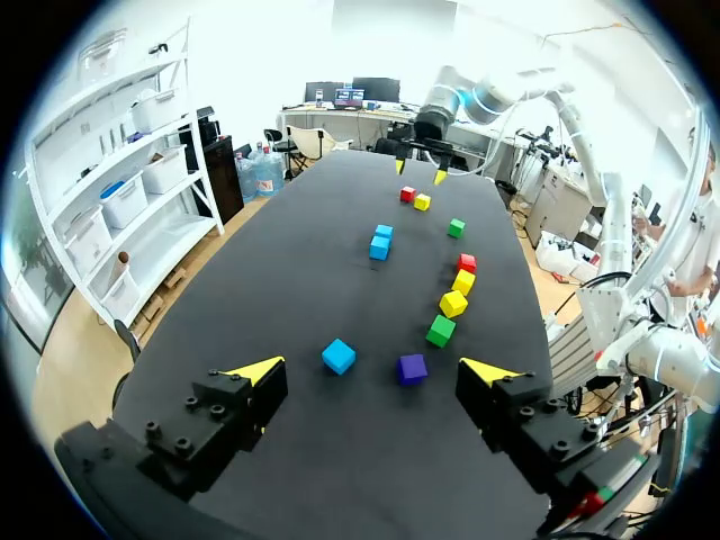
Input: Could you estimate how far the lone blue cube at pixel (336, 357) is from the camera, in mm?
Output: 279 millimetres
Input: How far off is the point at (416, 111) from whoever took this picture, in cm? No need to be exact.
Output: 233 centimetres
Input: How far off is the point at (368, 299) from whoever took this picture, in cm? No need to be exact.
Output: 38 centimetres
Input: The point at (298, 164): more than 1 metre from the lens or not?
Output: yes
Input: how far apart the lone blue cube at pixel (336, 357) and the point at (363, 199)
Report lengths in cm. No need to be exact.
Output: 45 centimetres
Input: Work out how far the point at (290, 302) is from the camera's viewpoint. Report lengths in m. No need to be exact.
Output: 0.36 metres
